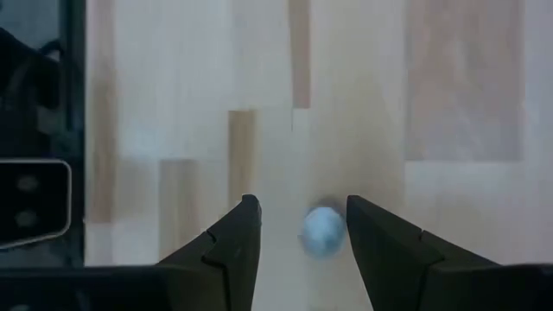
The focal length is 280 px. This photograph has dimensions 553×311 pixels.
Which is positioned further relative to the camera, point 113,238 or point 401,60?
point 113,238

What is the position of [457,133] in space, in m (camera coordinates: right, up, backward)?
(0.078, 0.010, -0.120)

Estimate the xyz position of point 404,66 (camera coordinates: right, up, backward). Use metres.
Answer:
(0.057, 0.041, -0.125)

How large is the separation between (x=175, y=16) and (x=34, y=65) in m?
0.092

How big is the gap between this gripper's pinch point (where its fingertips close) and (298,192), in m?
0.027

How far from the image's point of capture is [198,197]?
5.83 inches

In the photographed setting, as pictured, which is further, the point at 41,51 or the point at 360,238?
the point at 41,51

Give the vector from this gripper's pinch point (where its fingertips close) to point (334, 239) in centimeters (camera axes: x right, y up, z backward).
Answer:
(1.1, -1.2, 0.4)

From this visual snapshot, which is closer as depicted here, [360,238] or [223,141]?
[360,238]

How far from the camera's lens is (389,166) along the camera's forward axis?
126mm

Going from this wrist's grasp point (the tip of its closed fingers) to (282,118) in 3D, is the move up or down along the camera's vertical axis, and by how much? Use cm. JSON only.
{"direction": "up", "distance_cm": 3.7}

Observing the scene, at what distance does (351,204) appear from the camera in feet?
0.330

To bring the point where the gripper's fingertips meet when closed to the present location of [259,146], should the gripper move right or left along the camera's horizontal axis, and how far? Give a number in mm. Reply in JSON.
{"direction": "left", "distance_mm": 19}

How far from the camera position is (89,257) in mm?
164

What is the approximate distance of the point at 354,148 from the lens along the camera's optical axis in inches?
5.12

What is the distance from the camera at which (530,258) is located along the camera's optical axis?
0.114 meters

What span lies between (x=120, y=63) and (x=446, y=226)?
0.615ft

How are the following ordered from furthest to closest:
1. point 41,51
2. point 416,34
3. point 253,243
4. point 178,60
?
point 41,51
point 178,60
point 416,34
point 253,243

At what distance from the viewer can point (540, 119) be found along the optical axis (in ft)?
0.371

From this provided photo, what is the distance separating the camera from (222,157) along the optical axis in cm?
14.5

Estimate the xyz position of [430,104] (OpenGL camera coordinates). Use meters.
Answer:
(0.067, 0.023, -0.123)

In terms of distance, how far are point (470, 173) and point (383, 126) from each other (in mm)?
41

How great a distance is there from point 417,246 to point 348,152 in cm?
6.9

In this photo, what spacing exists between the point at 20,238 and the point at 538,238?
237 mm

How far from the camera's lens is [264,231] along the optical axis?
14.0 centimetres

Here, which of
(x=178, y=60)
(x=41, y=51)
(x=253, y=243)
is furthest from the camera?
(x=41, y=51)

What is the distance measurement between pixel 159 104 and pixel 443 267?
14.8 cm
